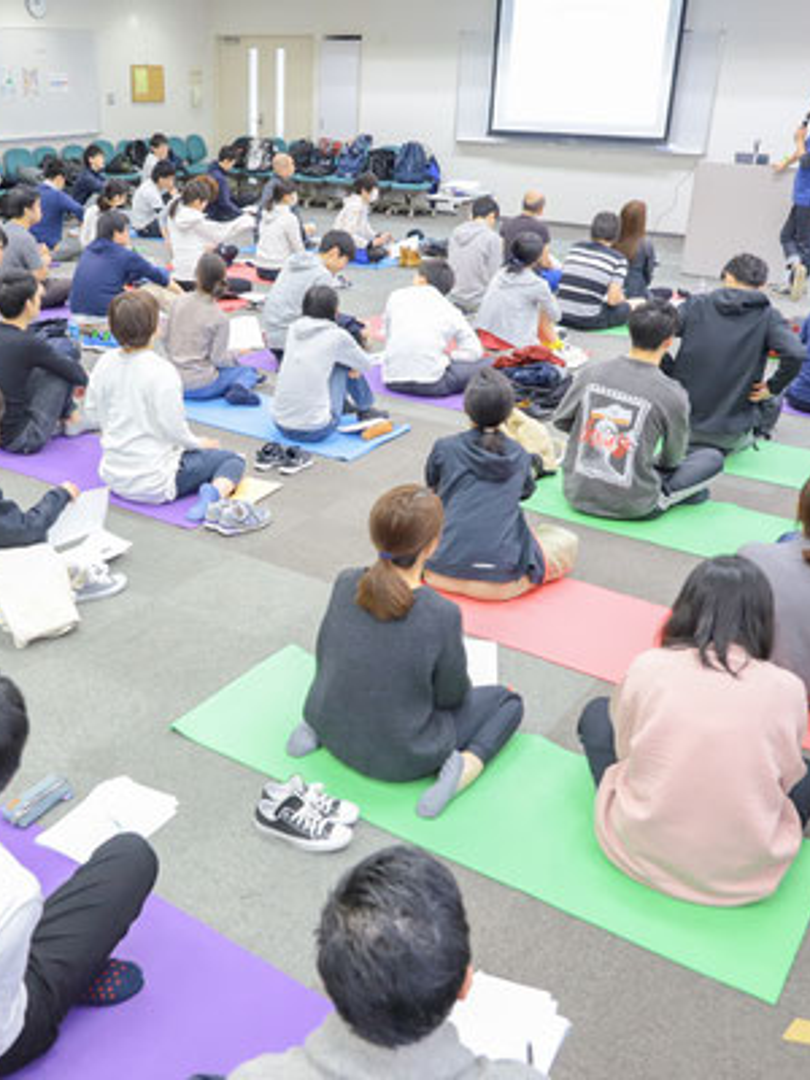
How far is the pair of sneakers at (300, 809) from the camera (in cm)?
298.8
